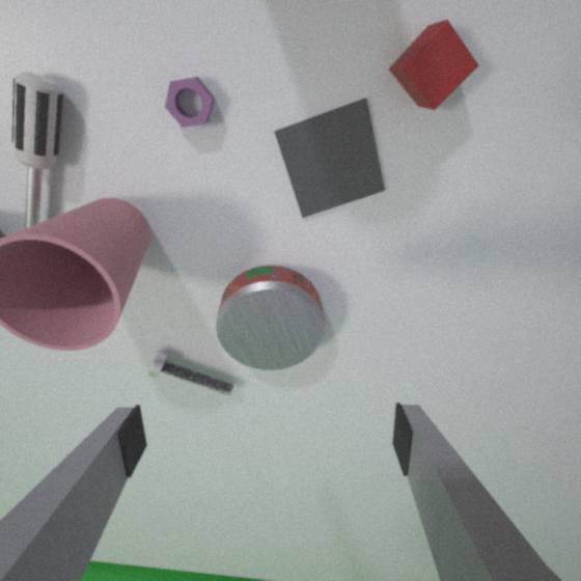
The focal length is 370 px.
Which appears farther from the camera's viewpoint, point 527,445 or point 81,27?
point 527,445

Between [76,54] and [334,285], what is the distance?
0.759ft

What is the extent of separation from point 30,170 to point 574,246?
15.83 inches

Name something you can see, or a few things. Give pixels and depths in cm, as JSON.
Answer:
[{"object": "can", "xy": [270, 317], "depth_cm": 28.2}, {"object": "screwdriver", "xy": [35, 133], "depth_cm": 22.3}, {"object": "bolt", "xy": [188, 375], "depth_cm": 33.3}, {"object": "cup", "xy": [65, 282], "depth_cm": 24.6}, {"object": "block", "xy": [434, 65], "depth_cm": 20.7}, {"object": "nut", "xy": [176, 107], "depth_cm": 23.0}]

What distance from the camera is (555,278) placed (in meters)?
0.32

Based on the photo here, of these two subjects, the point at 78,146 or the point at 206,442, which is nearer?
the point at 78,146

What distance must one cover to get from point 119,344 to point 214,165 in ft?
0.60

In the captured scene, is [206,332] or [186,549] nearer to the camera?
[206,332]

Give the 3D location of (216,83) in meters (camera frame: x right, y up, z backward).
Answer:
(-0.046, 0.129, -0.234)

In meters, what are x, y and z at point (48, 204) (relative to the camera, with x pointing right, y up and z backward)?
(-0.173, 0.061, -0.268)

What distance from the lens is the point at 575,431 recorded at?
1.367 feet

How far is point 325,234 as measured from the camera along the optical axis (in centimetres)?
28.8

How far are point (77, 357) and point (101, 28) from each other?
0.844ft

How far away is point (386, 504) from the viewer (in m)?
0.47

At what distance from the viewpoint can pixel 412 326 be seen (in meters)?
0.34

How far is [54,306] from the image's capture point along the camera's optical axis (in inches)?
9.06

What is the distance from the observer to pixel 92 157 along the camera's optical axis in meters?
0.25

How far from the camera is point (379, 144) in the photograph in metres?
0.26
